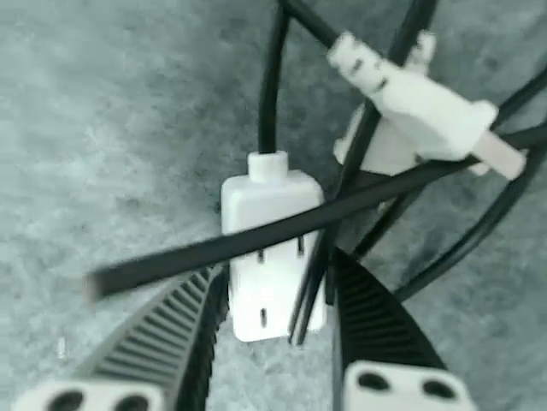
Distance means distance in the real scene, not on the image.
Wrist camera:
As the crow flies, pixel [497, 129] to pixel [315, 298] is 7.7 centimetres.
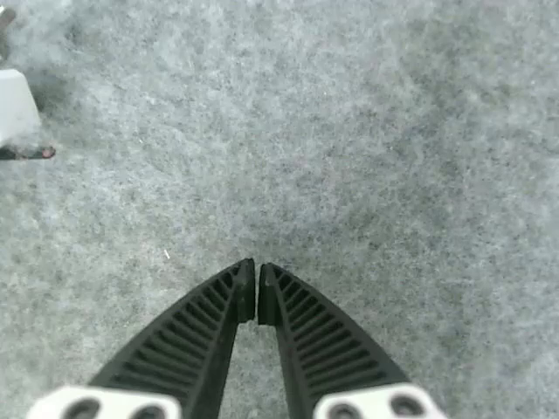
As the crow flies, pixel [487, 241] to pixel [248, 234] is 8.3 centimetres.
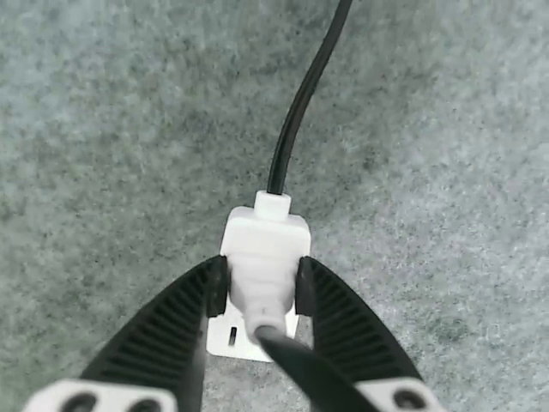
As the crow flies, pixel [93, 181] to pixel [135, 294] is 4.3 centimetres.
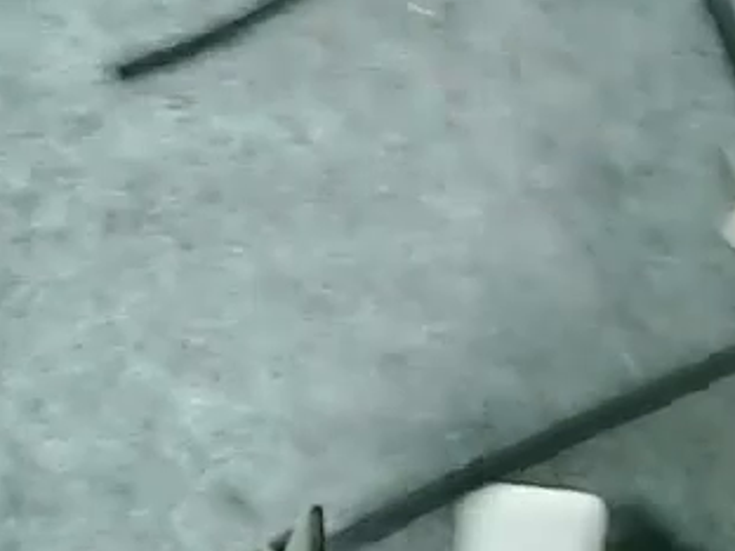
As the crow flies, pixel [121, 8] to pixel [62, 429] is 9.1 centimetres.
